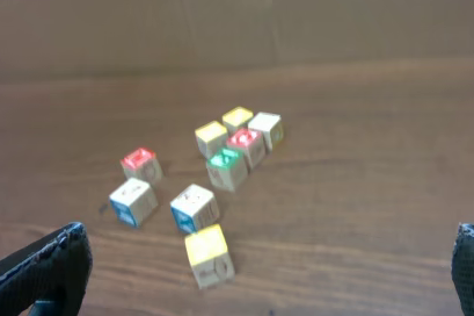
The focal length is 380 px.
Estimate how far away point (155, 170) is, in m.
0.42
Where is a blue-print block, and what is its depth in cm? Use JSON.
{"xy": [186, 224], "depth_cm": 33.9}
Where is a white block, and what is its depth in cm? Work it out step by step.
Location: (135, 202)
Endpoints: (118, 217), (150, 184)
Apparent size = √((150 − 118)² + (217 − 184)²) = 46 px
Actual size ≈ 4.4 cm
Depth = focal length × actual size / apparent size = 380 × 4.4 / 46 = 36.3 cm
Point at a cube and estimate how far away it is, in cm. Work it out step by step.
Location: (211, 265)
Endpoints: (200, 232), (217, 282)
Apparent size = √((217 − 200)² + (282 − 232)²) = 53 px
Actual size ≈ 4.1 cm
Depth = focal length × actual size / apparent size = 380 × 4.1 / 53 = 29.4 cm
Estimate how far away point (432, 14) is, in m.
0.55
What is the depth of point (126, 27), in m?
0.69
